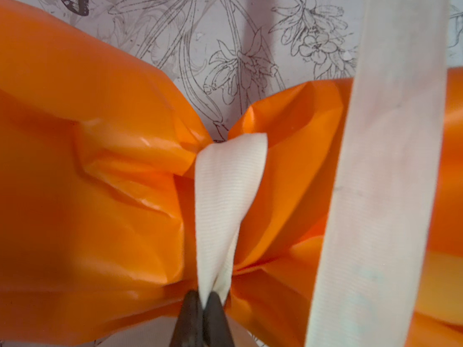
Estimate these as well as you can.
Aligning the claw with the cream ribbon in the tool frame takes 0.9cm right and 3.1cm up.
